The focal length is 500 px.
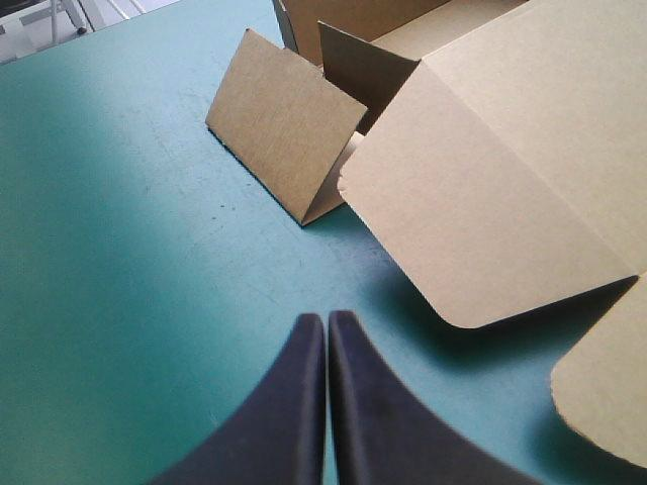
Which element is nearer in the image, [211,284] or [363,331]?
[363,331]

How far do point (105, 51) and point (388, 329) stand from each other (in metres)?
0.528

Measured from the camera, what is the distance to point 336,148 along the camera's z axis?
1.201 ft

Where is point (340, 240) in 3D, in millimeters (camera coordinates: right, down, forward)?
(15, 17, 362)

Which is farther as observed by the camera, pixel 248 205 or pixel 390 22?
pixel 390 22

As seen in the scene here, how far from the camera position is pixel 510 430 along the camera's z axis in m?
0.259

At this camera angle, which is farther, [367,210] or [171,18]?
[171,18]

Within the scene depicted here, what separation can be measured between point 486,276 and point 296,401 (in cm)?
19.4

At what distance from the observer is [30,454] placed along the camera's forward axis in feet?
0.960

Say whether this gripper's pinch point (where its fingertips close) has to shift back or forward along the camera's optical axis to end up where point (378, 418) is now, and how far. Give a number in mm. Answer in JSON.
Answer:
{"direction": "back", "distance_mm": 46}

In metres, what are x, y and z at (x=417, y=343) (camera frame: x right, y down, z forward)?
(0.058, 0.075, 0.300)

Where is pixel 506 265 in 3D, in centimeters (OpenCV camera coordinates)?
(9.2, 2.4, 24.8)

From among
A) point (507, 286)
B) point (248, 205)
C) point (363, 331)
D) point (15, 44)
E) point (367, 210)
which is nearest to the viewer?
point (363, 331)

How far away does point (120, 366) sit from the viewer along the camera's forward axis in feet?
1.057

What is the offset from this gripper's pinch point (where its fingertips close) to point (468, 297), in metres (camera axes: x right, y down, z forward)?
(0.074, 0.009, 0.136)

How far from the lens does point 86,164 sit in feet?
1.560

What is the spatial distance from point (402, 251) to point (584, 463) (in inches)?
5.29

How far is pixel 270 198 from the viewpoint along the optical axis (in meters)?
0.404

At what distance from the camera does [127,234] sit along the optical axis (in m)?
0.403

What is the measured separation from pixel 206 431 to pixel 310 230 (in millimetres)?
153

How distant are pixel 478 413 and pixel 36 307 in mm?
308

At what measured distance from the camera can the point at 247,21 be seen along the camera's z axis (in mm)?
622

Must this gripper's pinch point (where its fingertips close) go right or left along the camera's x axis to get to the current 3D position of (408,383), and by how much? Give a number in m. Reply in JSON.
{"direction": "right", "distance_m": 0.049}

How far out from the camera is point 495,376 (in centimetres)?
27.9

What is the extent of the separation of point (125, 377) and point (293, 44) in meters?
0.356

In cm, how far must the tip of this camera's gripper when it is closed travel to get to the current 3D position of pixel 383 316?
20.1

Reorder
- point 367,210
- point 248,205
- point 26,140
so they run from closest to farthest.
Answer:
point 367,210
point 248,205
point 26,140
